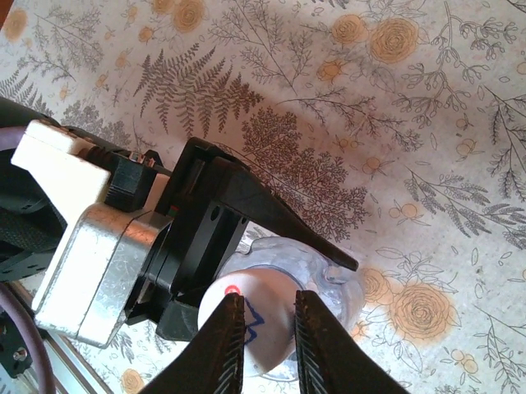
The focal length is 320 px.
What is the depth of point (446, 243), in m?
0.240
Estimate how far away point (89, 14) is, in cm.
39.6
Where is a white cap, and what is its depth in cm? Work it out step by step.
Location: (267, 289)
Endpoints: (221, 278), (291, 351)
Span in the image = √((291 - 221)² + (351 - 278)²) = 101 px
Actual span ≈ 3.0 cm
Depth = focal length × actual span / span in the image = 320 × 3.0 / 101 = 9.5 cm
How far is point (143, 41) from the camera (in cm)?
36.1
